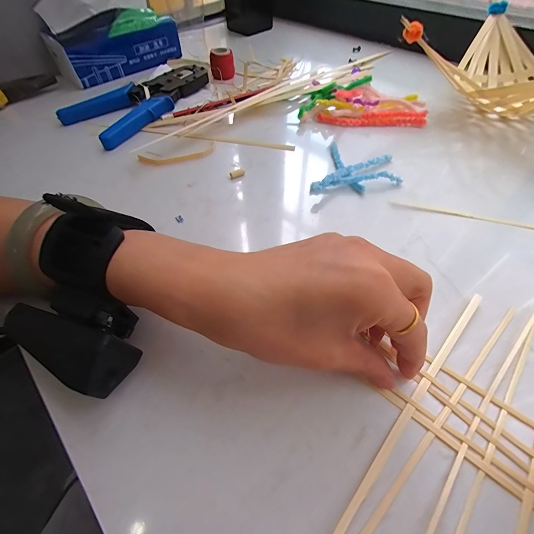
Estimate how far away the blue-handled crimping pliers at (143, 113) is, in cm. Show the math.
Edge pixels: (63, 125), (208, 71)
Real size across the view ~ 20.2 cm
Size in pixels = sqrt((208 - 63)**2 + (125 - 71)**2) = 155 px
Focal length ~ 280 px
Distance from the camera = focal length * real size / size in pixels = 280 * 20.2 / 155 = 36.5 cm
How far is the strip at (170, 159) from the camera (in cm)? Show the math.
Edge pixels: (138, 160), (212, 151)
Real size across the view ~ 7.9 cm
Size in pixels = sqrt((212 - 138)**2 + (160 - 151)**2) = 75 px
Distance from the camera = focal length * real size / size in pixels = 280 * 7.9 / 75 = 29.5 cm
